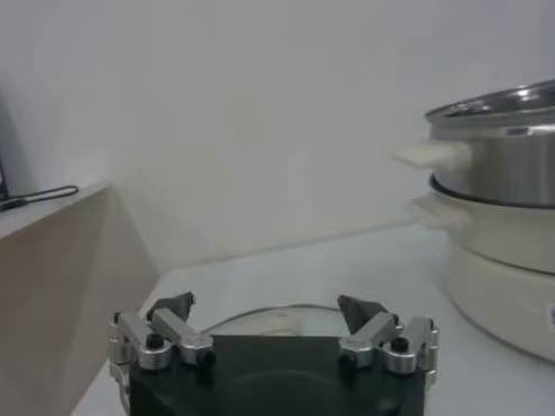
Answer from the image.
Which of these two is further from the camera: the spot at x=432, y=50, the spot at x=466, y=184? Answer in a sentence. Answer: The spot at x=432, y=50, it's more distant.
distance from camera to the spot at x=473, y=62 in inches? Answer in a sentence. Answer: It's about 25.5 inches away.
What is the distance between the camera and the spot at x=120, y=114 in inches? Tell me briefly. Answer: Close to 26.0 inches.
Could you estimate how far the spot at x=193, y=283 is from the camera in inches? Tell me briefly. Answer: Looks like 24.6 inches.
